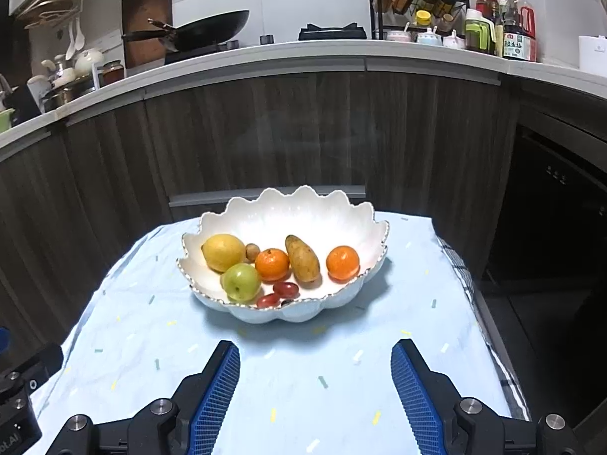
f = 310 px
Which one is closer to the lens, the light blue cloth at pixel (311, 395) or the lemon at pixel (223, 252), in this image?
The light blue cloth

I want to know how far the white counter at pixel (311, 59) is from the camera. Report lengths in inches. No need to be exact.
~24 inches

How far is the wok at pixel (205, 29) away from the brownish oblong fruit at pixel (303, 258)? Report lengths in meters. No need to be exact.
~0.85 meters

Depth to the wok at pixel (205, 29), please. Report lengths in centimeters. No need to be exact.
~71 centimeters

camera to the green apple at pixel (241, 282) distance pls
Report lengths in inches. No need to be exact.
~14 inches

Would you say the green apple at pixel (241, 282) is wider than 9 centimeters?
No

